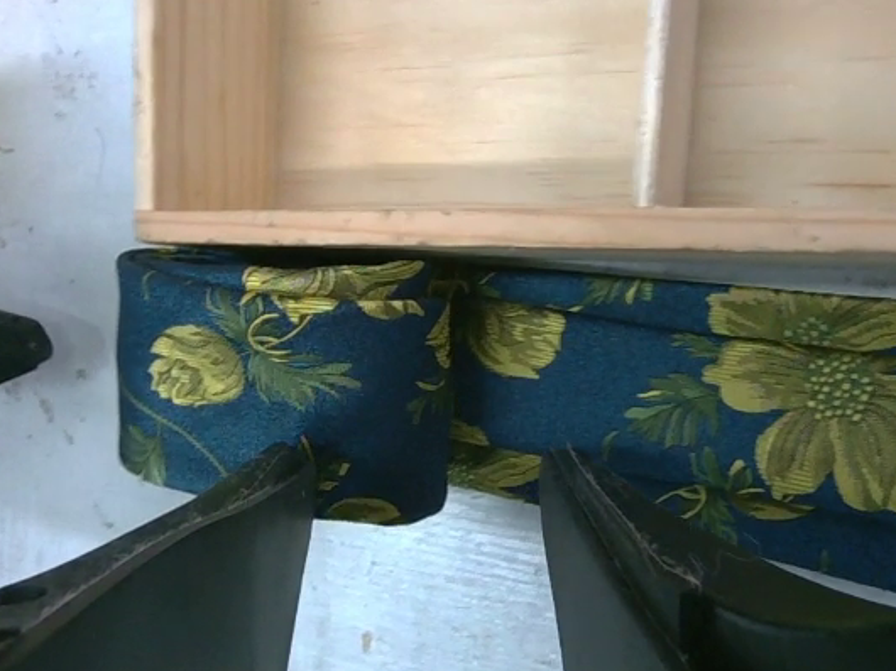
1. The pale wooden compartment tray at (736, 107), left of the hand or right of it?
Right.
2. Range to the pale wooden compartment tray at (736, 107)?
About 15.6cm.
